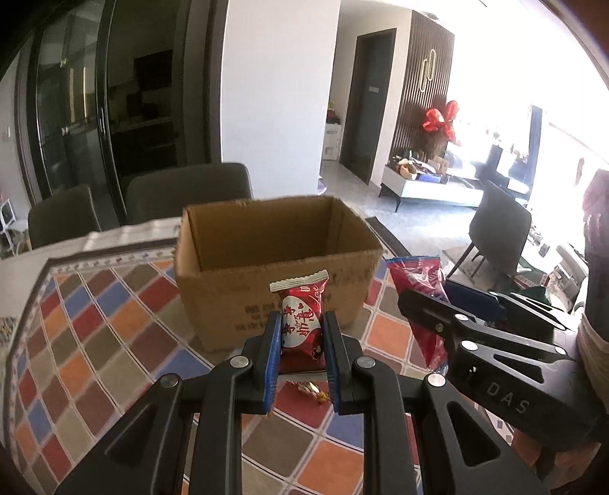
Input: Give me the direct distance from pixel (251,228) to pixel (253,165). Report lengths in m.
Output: Somewhere around 1.044 meters.
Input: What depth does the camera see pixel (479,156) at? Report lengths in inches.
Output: Looks like 94.8 inches.
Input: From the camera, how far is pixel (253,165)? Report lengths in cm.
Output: Close to 124.8 centimeters.
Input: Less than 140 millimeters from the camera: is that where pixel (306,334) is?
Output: yes
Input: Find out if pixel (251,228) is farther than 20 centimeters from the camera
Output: yes
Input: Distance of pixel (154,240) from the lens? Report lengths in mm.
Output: It's about 473 millimeters away.
